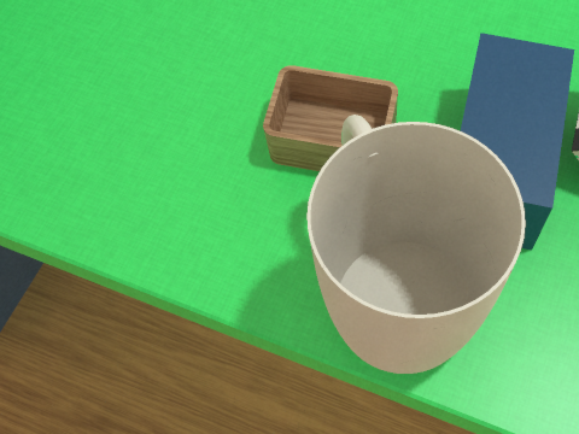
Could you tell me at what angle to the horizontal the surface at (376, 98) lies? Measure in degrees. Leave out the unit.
90
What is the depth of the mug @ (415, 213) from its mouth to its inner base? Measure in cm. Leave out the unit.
11.9
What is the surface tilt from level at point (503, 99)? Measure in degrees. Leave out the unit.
0
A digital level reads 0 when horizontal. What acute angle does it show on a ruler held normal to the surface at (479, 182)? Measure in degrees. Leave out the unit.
1
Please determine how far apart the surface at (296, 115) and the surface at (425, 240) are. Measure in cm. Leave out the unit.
12.3
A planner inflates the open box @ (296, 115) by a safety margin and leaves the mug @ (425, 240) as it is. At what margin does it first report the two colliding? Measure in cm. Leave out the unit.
1.6
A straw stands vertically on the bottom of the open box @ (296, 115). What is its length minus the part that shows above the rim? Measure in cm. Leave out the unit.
3.1
